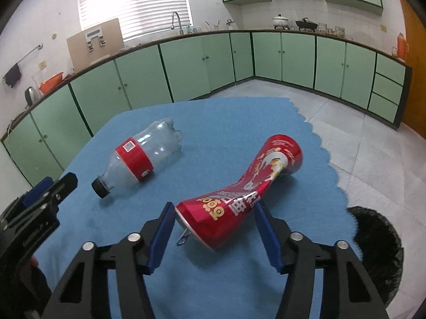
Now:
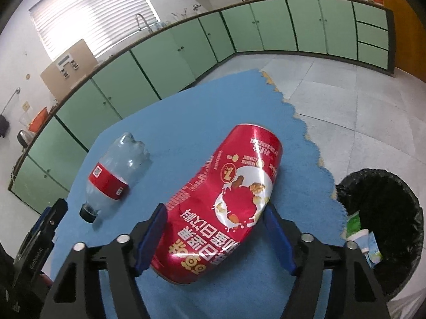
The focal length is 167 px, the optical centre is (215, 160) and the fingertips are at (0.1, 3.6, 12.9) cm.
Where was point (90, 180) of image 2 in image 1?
[118, 153]
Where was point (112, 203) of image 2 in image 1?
[134, 183]
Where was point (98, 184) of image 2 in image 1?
[128, 159]
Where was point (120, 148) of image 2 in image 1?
[160, 130]
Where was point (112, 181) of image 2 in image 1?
[143, 160]
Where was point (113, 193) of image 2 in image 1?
[139, 173]
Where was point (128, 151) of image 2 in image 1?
[166, 136]
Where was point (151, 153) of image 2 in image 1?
[182, 146]
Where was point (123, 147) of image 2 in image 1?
[162, 131]
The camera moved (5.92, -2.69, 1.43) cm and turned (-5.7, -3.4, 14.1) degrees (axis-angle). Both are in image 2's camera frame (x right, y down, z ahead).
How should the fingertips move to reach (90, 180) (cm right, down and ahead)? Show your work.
Same point in image 1: (118, 153)
Lens distortion: too large to triangulate
Depth by eye ~ 18.8 cm
Right of the camera ~ -17.9 cm
Down from the camera ~ 2.8 cm
From the fingertips = (right, down, depth) - fingertips = (-17.9, 2.8, 18.8) - (0.1, 3.6, 12.9) = (-18.0, -0.8, 5.9) cm
Between the fingers? no
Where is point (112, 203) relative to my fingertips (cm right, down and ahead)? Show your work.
Same point in image 1: (134, 183)
Lens distortion: too large to triangulate
Depth by eye ~ 20.8 cm
Right of the camera ~ -15.3 cm
Down from the camera ~ 6.3 cm
From the fingertips = (right, down, depth) - fingertips = (-15.3, 6.3, 20.8) - (0.1, 3.6, 12.9) = (-15.4, 2.7, 7.9) cm
Between the fingers? no
